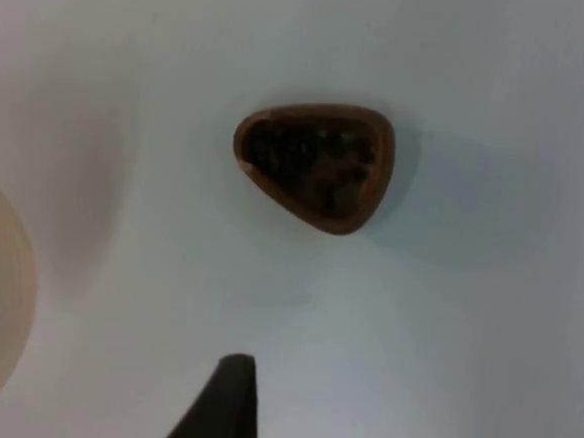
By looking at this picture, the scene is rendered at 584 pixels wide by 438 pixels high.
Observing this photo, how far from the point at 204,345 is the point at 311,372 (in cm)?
6.8

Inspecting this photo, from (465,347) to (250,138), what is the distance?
0.18 m

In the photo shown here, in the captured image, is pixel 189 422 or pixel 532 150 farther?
pixel 532 150

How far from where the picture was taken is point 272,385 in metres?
0.37

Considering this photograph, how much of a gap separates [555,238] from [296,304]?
0.16 metres

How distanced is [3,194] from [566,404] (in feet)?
1.19

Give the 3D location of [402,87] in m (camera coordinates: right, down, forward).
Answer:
(0.066, -0.080, 0.375)

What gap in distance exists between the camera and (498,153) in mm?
367

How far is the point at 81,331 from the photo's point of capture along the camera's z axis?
38.8cm

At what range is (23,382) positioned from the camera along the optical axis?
1.282 ft

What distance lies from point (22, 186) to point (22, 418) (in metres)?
0.15

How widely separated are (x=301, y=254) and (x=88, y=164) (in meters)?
0.15

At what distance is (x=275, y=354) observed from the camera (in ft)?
1.23

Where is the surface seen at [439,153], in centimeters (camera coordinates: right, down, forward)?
(8.8, -3.9, 37.0)

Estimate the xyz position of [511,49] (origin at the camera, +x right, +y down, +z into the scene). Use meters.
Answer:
(0.129, -0.100, 0.369)

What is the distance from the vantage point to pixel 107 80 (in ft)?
1.29

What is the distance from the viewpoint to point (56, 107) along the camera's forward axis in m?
0.40

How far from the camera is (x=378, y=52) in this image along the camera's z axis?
377mm

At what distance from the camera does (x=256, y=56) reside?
15.17 inches

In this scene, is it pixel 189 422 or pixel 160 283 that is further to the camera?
pixel 160 283

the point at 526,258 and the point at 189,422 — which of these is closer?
the point at 189,422
